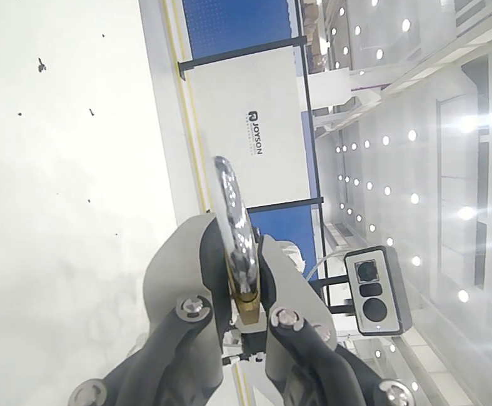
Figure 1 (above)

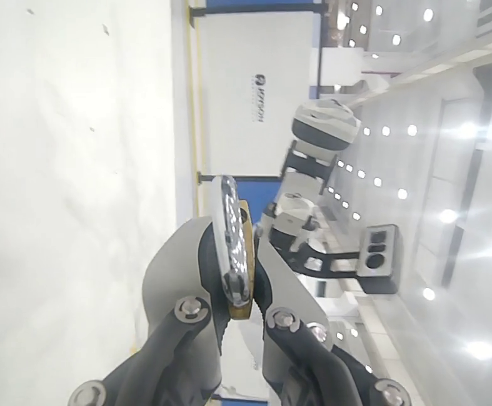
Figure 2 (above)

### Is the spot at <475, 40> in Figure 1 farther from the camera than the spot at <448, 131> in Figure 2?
Nope

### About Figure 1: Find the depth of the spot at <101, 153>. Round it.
0.3 meters

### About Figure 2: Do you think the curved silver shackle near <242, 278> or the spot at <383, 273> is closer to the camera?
The curved silver shackle near <242, 278>

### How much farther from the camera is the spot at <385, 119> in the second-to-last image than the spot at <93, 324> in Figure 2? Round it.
5.9 meters

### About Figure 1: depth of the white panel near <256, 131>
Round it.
2.9 meters

